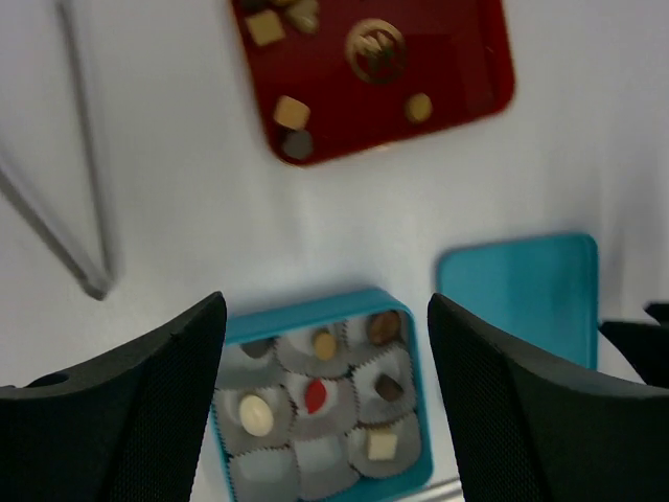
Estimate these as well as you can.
The spot at pixel <256, 304> sits 14.8 inches from the camera.
Between the spot at pixel <138, 234> and the spot at pixel <580, 110>, the nearer to the camera turns out to be the spot at pixel <138, 234>.
The depth of the box at pixel <315, 306> is 14.4 inches.
Looking at the spot at pixel <189, 119> and the spot at pixel <517, 65>, the camera sits closer to the spot at pixel <189, 119>.
The range from the camera to the spot at pixel <387, 372> is 15.9 inches.
Relative to the camera, the spot at pixel <241, 76> sits at a depth of 13.6 inches.
